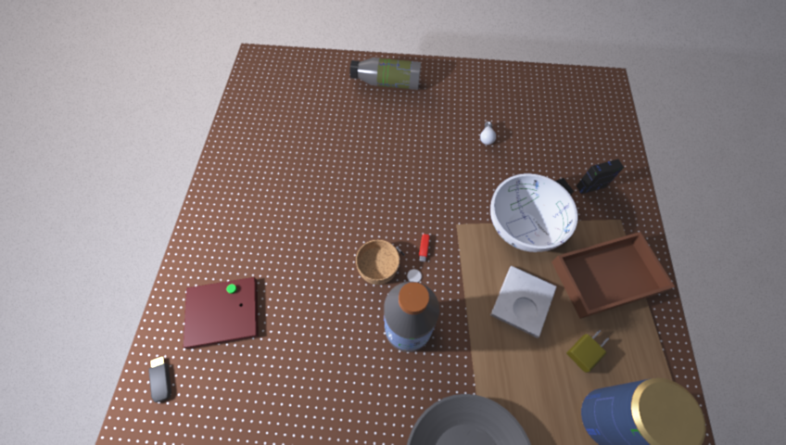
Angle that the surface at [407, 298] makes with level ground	0 degrees
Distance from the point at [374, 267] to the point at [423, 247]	0.07 m
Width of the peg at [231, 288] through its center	0.01 m
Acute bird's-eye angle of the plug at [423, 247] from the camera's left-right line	81 degrees
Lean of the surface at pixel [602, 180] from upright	0 degrees
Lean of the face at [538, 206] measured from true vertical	49 degrees
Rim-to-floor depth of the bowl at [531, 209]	0.05 m
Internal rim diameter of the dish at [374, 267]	0.06 m
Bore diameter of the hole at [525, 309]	0.03 m
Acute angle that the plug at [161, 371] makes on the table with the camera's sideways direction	70 degrees
